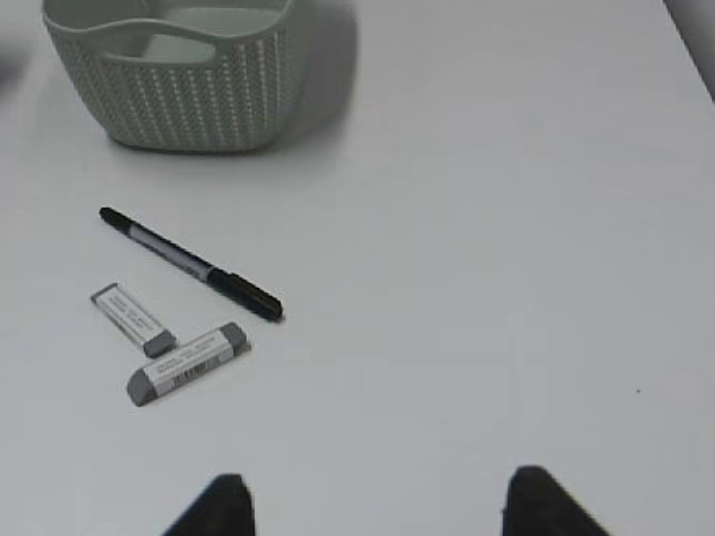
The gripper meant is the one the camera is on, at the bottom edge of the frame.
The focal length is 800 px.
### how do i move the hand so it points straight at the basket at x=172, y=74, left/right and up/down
11.5cm left and 3.2cm up.

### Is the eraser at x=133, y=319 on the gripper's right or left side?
That's left.

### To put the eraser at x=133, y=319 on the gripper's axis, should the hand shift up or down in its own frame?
It's down.

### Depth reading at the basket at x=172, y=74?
Somewhere near 46.6cm.

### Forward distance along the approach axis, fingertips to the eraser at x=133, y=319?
Still 30.2cm.

